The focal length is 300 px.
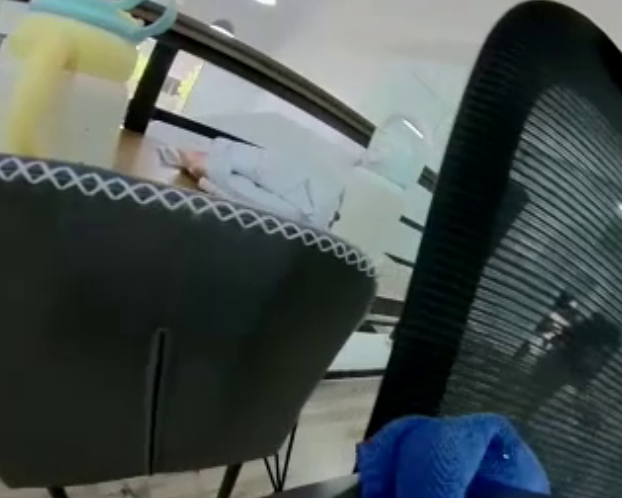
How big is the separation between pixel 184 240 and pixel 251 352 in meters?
0.09

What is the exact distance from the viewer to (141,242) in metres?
0.14

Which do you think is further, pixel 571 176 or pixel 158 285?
pixel 158 285

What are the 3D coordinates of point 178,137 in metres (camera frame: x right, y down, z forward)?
(-0.351, -0.298, 0.811)

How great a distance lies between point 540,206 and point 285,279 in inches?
5.52

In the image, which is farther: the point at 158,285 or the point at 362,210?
the point at 362,210

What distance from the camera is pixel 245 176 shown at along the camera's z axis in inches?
21.00

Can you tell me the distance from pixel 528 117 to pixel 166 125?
2.820 ft

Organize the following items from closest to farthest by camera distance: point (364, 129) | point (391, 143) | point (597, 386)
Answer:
1. point (597, 386)
2. point (391, 143)
3. point (364, 129)

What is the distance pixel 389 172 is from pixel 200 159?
29.7 cm

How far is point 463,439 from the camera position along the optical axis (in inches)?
2.65

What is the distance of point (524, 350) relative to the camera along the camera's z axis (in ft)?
0.36

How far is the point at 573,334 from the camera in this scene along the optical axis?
0.351ft

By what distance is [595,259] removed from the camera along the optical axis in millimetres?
108

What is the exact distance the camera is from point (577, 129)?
113 mm

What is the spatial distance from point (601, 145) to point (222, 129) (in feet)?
2.94

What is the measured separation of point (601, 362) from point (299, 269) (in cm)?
18.1

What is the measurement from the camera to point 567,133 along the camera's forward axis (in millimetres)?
113

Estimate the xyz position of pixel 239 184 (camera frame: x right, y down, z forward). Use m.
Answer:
(-0.109, -0.099, 0.485)

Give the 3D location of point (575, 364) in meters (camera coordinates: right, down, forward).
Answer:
(0.134, 0.054, 0.105)

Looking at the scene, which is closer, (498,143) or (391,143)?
(498,143)

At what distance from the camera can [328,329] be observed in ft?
0.69

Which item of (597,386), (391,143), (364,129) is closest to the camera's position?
(597,386)
